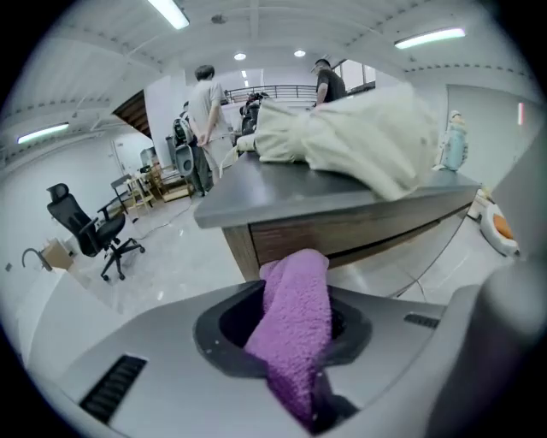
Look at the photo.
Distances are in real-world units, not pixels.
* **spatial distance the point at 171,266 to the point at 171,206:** 62.4 in
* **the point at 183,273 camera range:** 34.5 in
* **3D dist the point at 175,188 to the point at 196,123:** 72.0 in
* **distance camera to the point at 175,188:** 91.8 in
